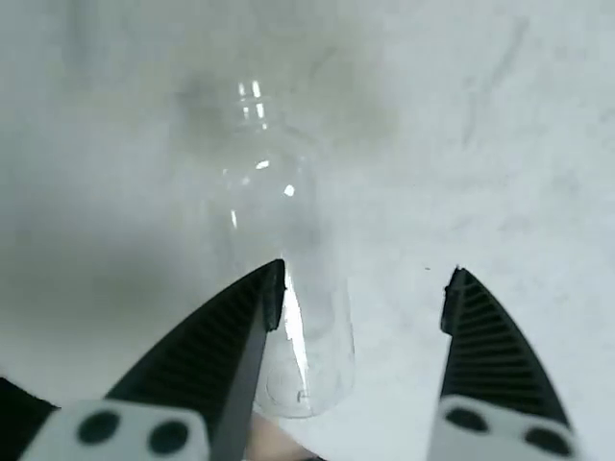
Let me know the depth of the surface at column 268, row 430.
19.8 cm
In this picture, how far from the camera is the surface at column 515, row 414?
7.8 cm
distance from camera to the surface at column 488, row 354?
9.5 cm
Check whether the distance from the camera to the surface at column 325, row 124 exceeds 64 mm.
Yep
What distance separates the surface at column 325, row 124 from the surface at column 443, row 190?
5.2 cm
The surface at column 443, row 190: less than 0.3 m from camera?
Yep
